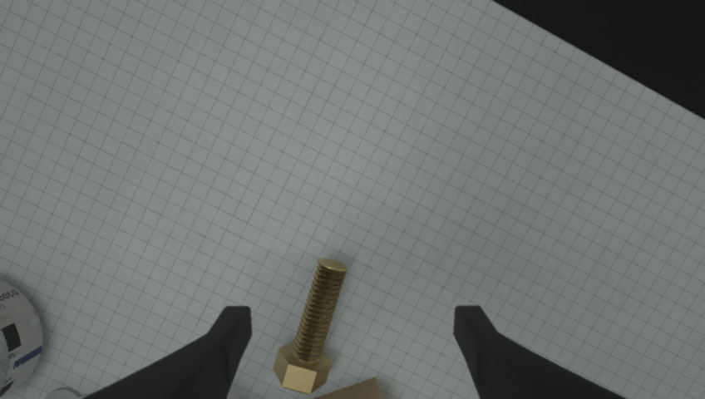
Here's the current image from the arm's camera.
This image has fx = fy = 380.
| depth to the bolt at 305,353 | 24 cm |
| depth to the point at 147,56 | 24 cm |
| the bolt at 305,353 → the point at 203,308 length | 8 cm |
